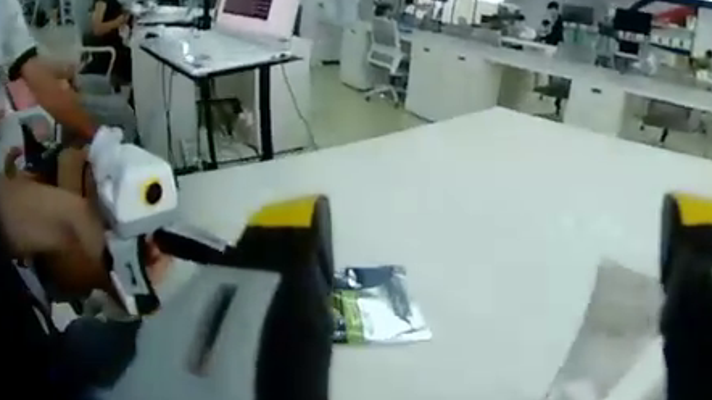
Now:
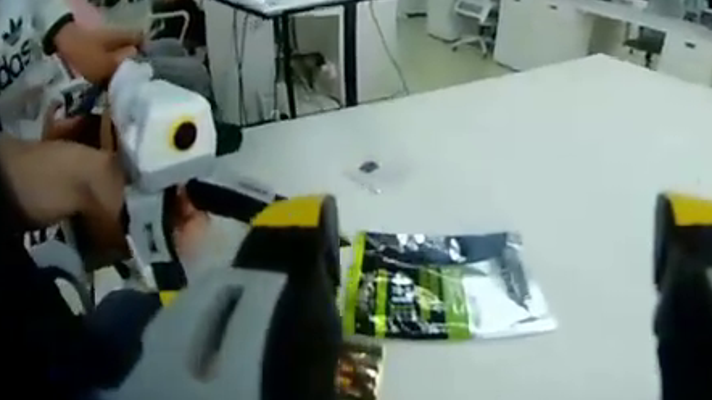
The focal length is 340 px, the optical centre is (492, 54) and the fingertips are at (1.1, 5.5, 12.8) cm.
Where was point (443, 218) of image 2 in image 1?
[344, 254]
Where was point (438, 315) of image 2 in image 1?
[341, 325]
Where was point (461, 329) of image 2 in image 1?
[357, 336]
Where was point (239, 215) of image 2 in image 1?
[197, 258]
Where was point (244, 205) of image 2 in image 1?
[201, 250]
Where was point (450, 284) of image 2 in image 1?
[348, 303]
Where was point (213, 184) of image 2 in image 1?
[175, 233]
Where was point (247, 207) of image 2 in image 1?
[204, 252]
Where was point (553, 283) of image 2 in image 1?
[432, 304]
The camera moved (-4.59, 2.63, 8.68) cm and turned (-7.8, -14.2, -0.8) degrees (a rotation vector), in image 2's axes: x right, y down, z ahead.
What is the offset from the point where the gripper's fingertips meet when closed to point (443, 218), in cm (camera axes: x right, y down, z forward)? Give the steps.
In image 1: (344, 254)
Lens distortion: too large to triangulate
Depth by eye ≈ 32.6 cm
Right of the camera ≈ -5.1 cm
Down from the camera ≈ 17.2 cm
Offset = (right, down, depth) − fingertips = (-5.1, 17.2, 32.6) − (1.1, 5.5, 12.8) = (-6.2, 11.7, 19.8) cm
Is that point where the fingertips would close? no
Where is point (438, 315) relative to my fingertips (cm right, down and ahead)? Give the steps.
In image 1: (341, 325)
Lens distortion: too large to triangulate
Depth by eye ≈ 20.8 cm
Right of the camera ≈ -4.2 cm
Down from the camera ≈ 20.6 cm
Offset = (right, down, depth) − fingertips = (-4.2, 20.6, 20.8) − (1.1, 5.5, 12.8) = (-5.3, 15.1, 8.0) cm
Is that point where the fingertips would close? no
